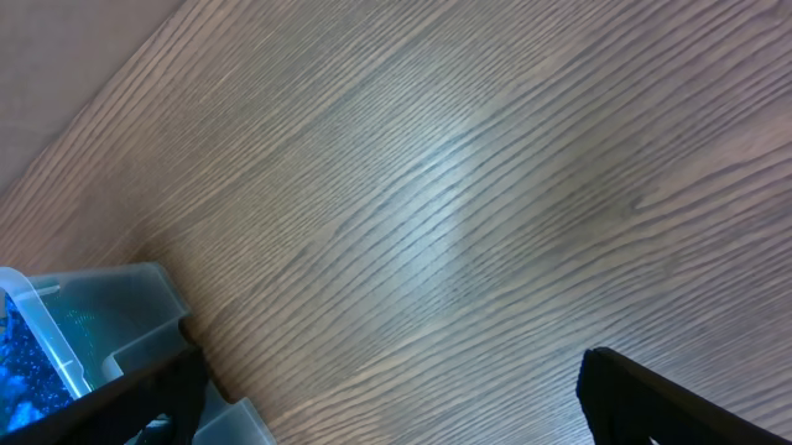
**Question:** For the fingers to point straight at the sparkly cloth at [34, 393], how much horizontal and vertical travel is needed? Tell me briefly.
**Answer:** Slide 27.5 centimetres left and 17.6 centimetres down.

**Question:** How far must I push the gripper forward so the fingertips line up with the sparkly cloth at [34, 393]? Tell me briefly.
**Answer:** Roughly 14.8 centimetres ahead of the tips.

